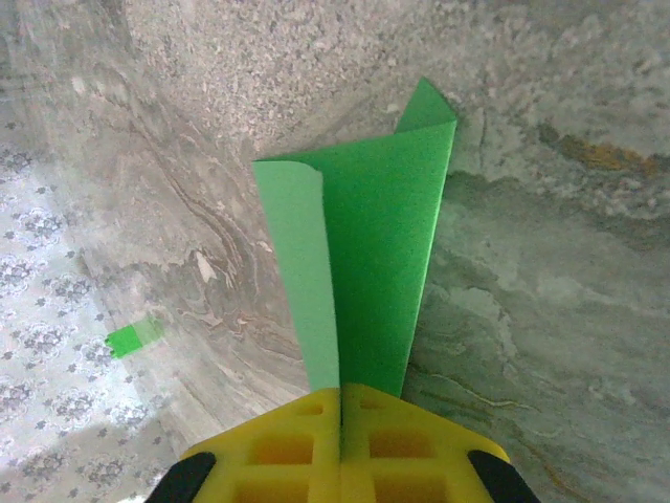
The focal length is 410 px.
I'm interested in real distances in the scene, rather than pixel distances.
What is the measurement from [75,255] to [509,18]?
2.510 ft

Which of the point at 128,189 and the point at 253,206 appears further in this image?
the point at 128,189

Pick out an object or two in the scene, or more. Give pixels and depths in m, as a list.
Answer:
- green block (134, 337): 0.507 m

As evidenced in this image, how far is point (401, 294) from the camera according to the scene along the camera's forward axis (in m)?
0.106

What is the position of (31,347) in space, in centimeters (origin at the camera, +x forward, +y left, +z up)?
(61.9, 46.6, -14.6)

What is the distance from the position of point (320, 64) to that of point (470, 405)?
3.72 inches

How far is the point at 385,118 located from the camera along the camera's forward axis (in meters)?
0.093

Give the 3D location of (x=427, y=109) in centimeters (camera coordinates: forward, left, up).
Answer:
(8.3, -1.9, 2.9)

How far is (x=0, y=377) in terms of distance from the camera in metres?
0.592

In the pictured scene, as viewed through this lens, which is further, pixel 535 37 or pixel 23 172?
pixel 23 172

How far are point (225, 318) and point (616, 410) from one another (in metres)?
0.189

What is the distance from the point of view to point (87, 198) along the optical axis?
42.7cm

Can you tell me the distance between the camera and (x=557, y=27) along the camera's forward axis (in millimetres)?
61

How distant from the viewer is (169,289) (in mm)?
301

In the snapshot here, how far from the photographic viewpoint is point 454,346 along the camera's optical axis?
10.2cm

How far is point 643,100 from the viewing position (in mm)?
57

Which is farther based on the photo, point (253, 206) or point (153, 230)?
point (153, 230)

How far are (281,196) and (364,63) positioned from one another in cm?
5.4
